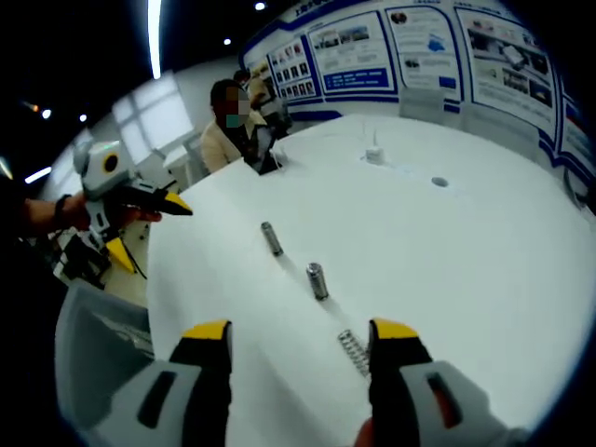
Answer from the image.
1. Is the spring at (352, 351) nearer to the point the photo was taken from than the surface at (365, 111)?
Yes
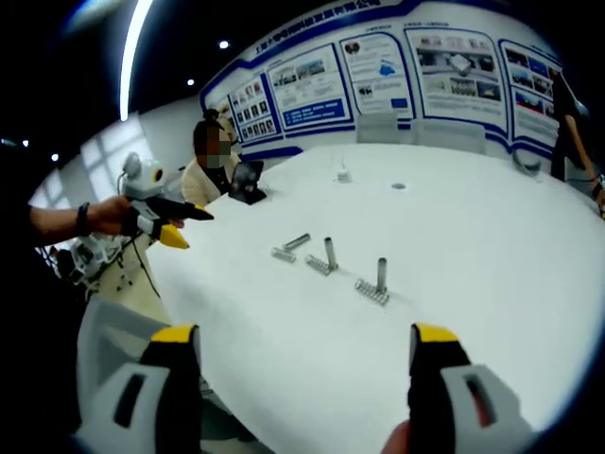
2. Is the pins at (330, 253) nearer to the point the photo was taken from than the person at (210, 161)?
Yes
